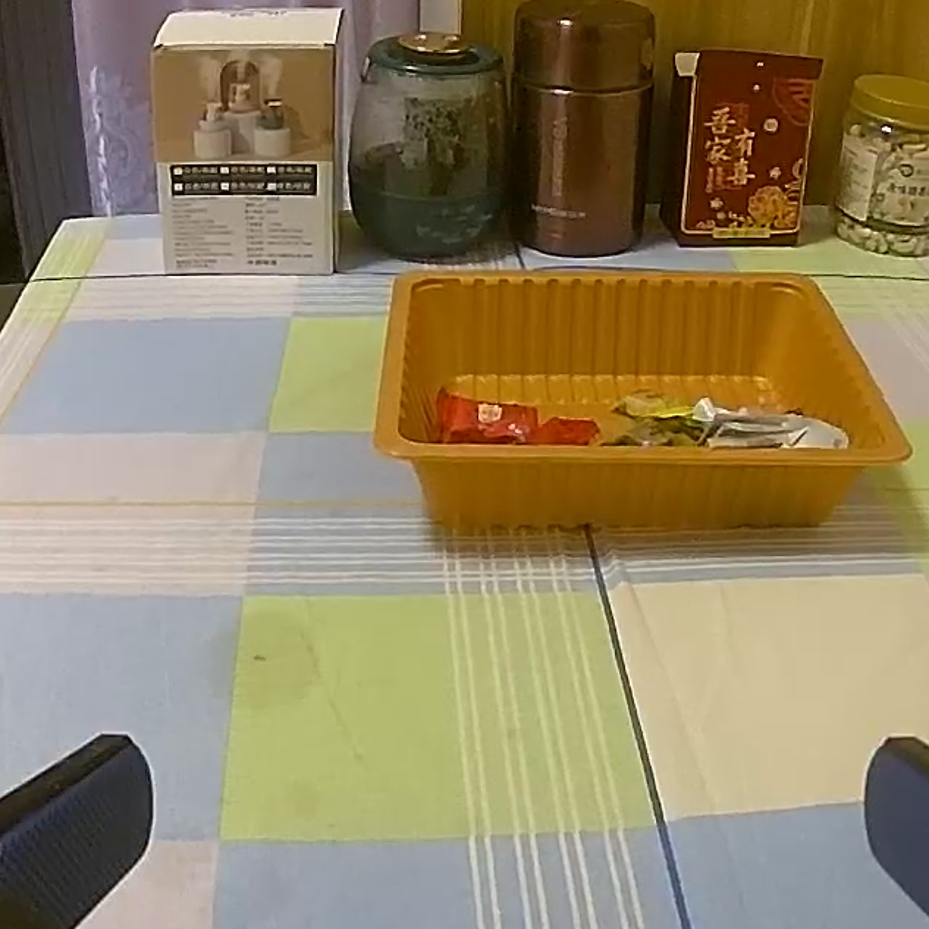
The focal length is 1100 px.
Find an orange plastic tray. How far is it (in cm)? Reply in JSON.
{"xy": [637, 295], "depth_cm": 69.1}
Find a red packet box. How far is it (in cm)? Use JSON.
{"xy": [741, 144], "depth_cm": 83.6}
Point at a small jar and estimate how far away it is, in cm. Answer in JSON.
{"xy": [895, 165], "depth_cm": 85.2}
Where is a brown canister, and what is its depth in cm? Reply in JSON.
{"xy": [581, 125], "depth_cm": 80.9}
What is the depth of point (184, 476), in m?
0.603
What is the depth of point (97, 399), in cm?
66.2
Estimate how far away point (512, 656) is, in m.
0.503
